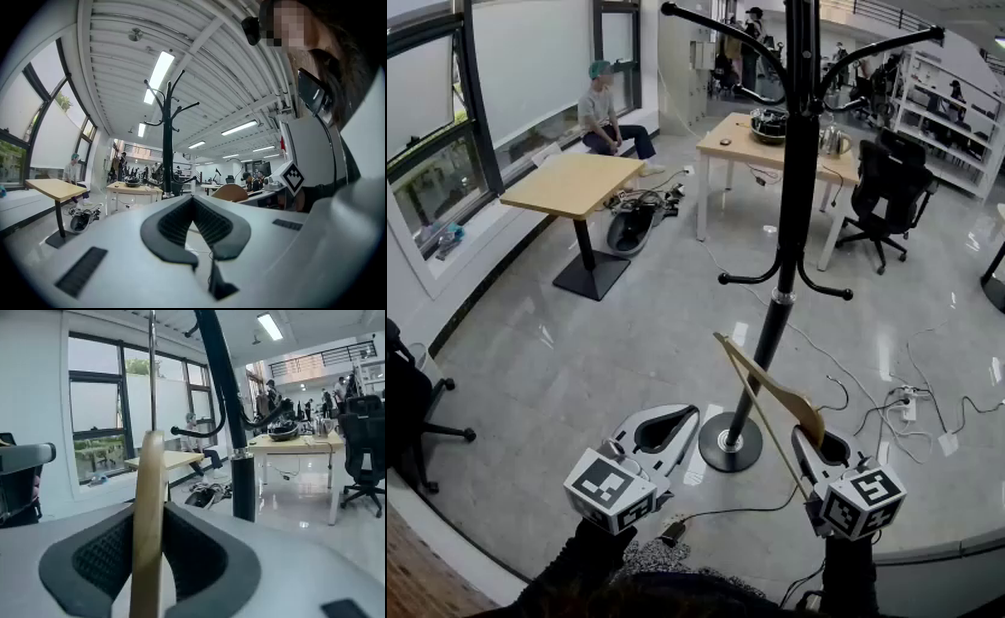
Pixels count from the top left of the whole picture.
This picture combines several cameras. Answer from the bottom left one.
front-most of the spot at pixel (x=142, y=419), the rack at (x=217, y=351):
The rack at (x=217, y=351)
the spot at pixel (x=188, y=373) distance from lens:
3.4 metres
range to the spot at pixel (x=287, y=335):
3.0 metres
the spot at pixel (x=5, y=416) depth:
1.0 metres
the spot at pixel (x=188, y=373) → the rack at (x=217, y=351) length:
3.5 metres
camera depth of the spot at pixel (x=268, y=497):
2.4 metres
